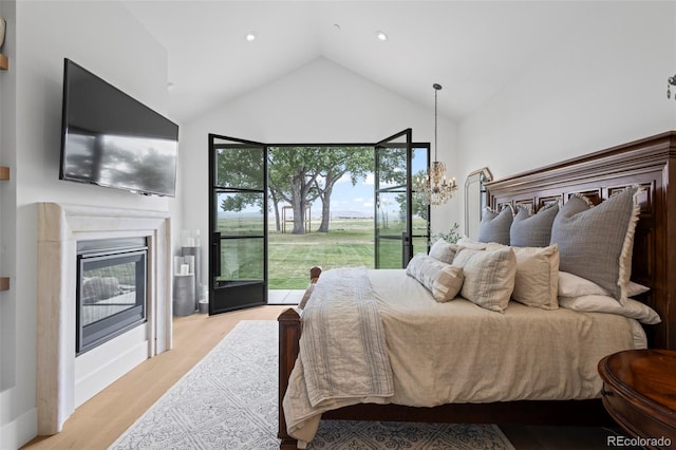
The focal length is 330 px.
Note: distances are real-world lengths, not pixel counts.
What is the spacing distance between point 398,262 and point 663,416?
352cm

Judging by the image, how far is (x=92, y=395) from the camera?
7.77ft

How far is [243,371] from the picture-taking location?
2.72 m

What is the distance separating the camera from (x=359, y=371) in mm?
1646

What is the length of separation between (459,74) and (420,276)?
2.42 m

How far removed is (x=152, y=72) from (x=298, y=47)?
1.89 m

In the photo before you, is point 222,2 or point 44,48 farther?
point 222,2

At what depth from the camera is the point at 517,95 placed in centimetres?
321

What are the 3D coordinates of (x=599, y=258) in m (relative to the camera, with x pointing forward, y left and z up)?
(1.80, -1.42, -0.18)

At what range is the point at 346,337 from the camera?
1684mm

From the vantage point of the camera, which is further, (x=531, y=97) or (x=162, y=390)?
(x=531, y=97)

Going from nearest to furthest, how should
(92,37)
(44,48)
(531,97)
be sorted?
(44,48) → (92,37) → (531,97)

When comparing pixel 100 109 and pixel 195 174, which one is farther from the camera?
pixel 195 174

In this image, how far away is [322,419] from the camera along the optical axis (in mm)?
1939

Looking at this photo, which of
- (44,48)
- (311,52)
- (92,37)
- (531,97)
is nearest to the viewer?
(44,48)

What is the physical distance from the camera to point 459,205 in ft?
15.4

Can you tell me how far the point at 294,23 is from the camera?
3787 millimetres

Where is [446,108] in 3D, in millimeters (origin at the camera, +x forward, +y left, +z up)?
(4531, -1477, 1592)

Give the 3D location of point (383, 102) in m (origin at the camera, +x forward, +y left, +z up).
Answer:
(4.83, -0.67, 1.77)

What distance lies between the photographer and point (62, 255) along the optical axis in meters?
2.03

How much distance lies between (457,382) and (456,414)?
241 millimetres

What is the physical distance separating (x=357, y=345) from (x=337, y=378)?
0.61ft

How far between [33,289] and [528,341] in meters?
2.78
